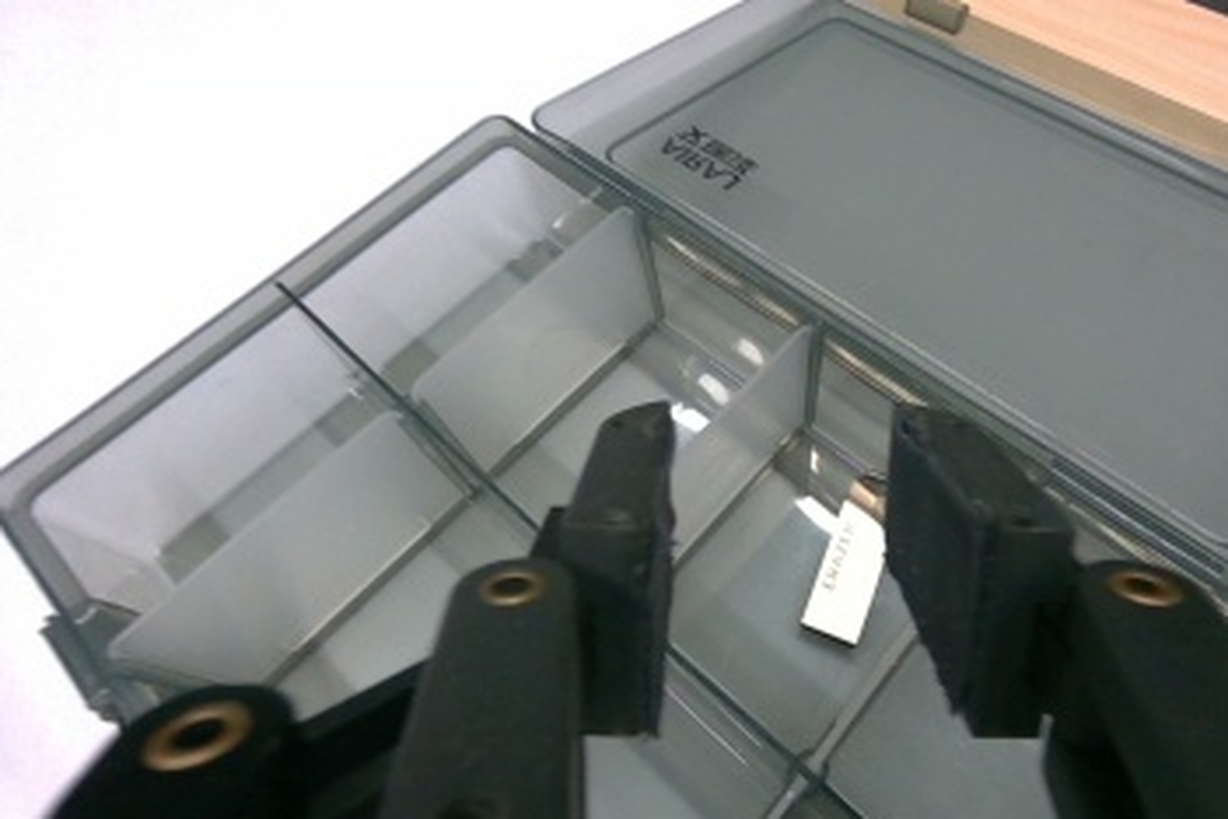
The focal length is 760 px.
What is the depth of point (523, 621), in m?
0.062
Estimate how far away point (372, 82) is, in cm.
25.4
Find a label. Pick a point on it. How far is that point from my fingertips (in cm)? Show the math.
Where the fingertips would meet: pixel (776, 463), depth ~ 11.2 cm
Label: pixel (844, 589), depth ~ 15.9 cm
Forward = object depth - fingertip depth = 15.9 - 11.2 = 4.7 cm
Right of the fingertips ~ 1.8 cm
Down from the fingertips ~ 2.9 cm
Distance = sqrt(forward**2 + right**2 + down**2) = sqrt(4.7**2 + 1.8**2 + 2.9**2) = 5.8 cm
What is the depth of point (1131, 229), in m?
0.197
